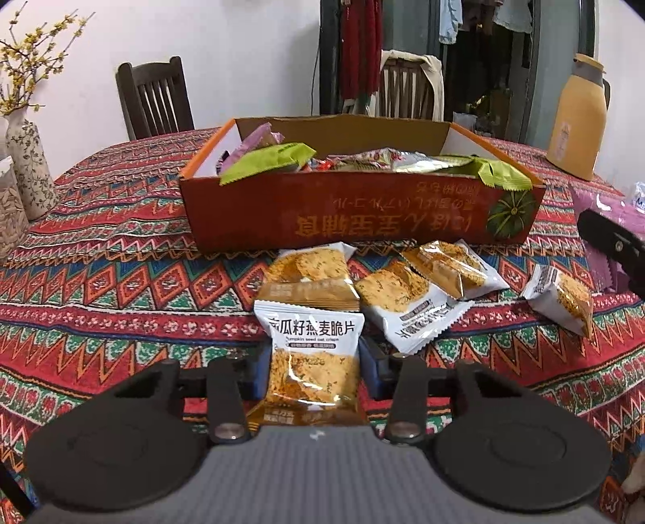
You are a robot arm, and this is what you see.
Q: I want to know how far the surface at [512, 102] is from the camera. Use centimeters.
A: 268.6
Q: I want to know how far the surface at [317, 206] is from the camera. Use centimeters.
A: 22.2
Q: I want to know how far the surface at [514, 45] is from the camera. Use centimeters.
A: 232.5
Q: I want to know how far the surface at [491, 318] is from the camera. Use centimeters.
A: 19.0
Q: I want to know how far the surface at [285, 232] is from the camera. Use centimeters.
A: 23.8
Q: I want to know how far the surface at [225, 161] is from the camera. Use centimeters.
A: 27.9
